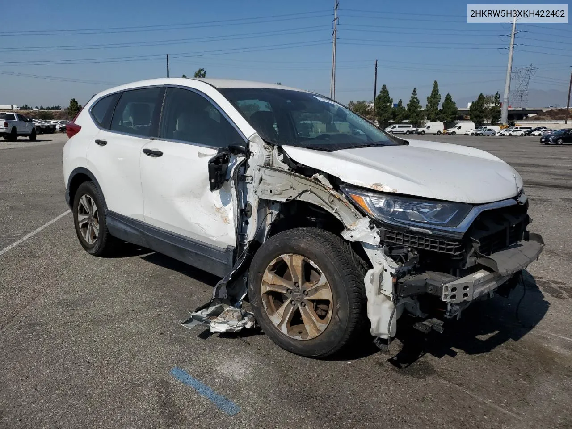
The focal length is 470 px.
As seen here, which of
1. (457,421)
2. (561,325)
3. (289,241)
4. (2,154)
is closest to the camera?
(457,421)

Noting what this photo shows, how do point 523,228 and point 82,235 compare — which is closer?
point 523,228

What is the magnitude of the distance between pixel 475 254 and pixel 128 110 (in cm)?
351

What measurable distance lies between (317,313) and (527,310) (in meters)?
2.13

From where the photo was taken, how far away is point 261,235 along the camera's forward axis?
11.2 ft

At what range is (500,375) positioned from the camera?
9.92 feet

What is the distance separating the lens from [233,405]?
2.70 metres

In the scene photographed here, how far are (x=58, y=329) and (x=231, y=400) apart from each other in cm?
167

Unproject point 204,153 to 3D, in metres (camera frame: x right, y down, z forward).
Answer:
(-0.63, -0.47, 3.63)

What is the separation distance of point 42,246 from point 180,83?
302 cm

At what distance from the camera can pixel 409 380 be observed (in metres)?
2.95

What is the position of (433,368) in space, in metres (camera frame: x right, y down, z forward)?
(0.97, 1.01, 3.11)

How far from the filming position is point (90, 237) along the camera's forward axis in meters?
5.26

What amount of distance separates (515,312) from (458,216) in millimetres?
1795

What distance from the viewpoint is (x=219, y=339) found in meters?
3.46

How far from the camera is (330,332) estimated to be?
294cm

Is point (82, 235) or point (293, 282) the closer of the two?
point (293, 282)

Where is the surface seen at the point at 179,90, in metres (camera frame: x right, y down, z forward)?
(-0.93, -1.10, 4.15)

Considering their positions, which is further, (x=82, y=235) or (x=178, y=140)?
(x=82, y=235)

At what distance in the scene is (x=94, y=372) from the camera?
118 inches

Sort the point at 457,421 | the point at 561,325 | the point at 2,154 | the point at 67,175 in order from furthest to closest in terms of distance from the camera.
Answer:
the point at 2,154, the point at 67,175, the point at 561,325, the point at 457,421

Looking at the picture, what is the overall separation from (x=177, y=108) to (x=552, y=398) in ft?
11.4

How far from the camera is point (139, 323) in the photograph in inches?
146
